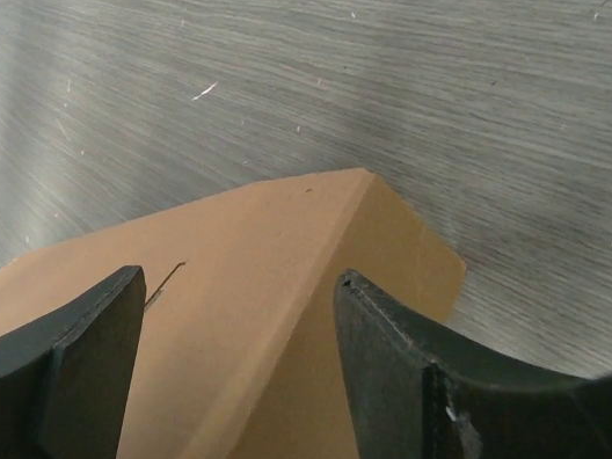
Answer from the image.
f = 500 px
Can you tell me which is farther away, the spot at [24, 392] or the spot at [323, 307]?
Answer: Of the spot at [24, 392] and the spot at [323, 307], the more distant from the viewpoint is the spot at [323, 307].
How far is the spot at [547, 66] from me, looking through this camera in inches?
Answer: The depth of the spot at [547, 66] is 8.0 inches.
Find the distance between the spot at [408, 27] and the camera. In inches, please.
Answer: The distance between the lens and the spot at [408, 27] is 9.2 inches.
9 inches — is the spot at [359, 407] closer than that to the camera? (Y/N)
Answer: Y
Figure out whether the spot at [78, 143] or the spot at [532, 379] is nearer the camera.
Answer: Weighing the spot at [532, 379] against the spot at [78, 143] for camera distance, the nearer is the spot at [532, 379].
